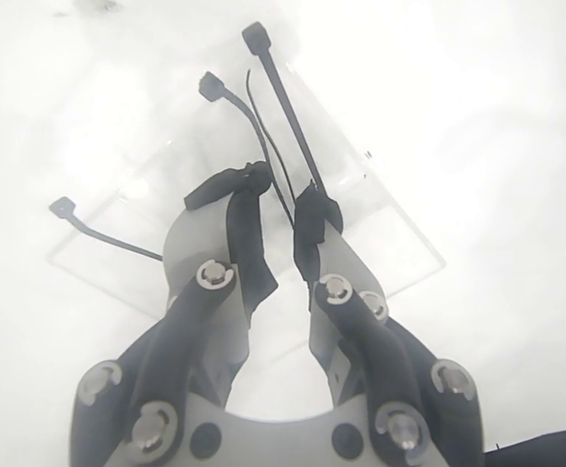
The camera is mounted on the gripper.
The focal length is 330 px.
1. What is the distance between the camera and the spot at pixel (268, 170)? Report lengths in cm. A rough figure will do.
13 centimeters.
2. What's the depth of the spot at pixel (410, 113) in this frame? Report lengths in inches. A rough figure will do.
Estimated at 5 inches.
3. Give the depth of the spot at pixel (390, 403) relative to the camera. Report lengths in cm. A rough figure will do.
About 7 centimeters from the camera.
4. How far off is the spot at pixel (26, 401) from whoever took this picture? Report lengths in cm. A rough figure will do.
Close to 23 centimeters.
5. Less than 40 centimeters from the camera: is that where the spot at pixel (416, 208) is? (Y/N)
Y
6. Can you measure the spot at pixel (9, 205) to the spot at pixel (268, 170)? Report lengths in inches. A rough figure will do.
About 4 inches.
